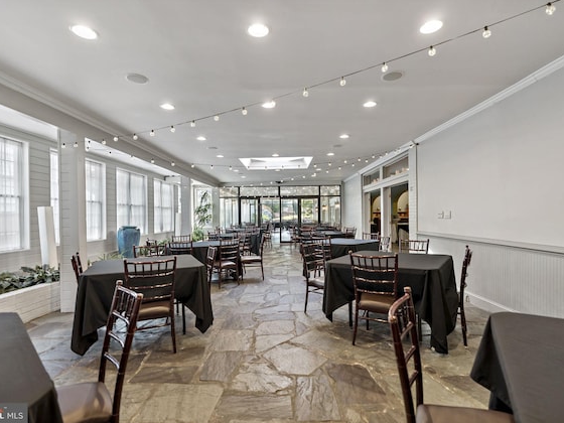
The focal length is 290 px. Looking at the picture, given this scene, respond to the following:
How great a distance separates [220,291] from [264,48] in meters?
3.97

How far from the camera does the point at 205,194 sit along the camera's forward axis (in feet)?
45.4

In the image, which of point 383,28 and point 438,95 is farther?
point 438,95

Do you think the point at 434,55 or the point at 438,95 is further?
the point at 438,95

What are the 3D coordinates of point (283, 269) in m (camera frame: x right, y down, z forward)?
(0.03, 1.40, 7.05)

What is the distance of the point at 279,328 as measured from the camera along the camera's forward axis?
11.3 ft

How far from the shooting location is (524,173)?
11.6ft

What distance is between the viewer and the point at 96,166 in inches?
294

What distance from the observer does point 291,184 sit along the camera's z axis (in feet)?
44.5

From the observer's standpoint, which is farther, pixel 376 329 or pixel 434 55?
pixel 376 329

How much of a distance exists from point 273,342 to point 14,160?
5.81 meters

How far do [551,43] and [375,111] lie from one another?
2.03 meters

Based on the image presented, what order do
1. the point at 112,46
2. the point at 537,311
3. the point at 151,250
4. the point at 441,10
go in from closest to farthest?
the point at 441,10 → the point at 112,46 → the point at 537,311 → the point at 151,250

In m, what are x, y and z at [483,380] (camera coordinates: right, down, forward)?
(1.02, 0.85, 1.48)

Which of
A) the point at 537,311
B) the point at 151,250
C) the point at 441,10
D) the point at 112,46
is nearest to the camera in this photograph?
the point at 441,10

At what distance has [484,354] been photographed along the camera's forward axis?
1.49 m

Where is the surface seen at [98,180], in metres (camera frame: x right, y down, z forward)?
(-4.78, -0.80, 7.52)

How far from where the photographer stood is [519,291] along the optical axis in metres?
3.57

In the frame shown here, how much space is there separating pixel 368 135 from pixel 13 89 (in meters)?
5.42

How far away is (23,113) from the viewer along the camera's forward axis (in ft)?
11.5

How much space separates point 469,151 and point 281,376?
14.0 feet

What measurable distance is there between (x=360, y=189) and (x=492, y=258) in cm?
712

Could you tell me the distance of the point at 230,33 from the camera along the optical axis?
2449mm
